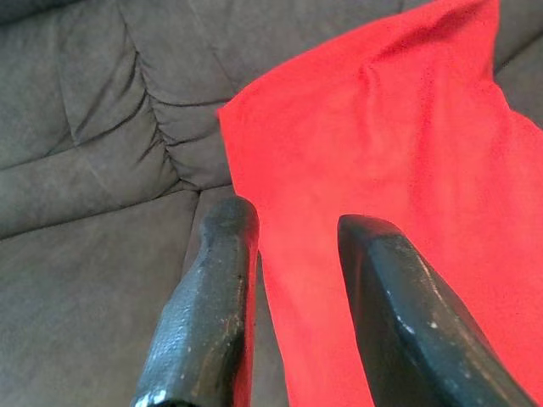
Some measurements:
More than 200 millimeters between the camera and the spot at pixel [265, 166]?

yes

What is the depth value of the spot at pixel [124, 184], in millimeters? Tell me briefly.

594 millimeters, roughly.

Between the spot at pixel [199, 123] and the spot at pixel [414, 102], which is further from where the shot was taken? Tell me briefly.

Looks like the spot at pixel [199, 123].

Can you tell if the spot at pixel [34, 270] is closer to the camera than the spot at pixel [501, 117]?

no

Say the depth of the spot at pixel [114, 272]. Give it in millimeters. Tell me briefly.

Estimated at 497 millimeters.

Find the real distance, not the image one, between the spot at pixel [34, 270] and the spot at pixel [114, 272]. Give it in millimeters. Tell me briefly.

They're about 150 millimeters apart.

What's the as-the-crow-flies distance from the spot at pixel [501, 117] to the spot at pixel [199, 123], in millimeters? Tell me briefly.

It's about 415 millimeters.

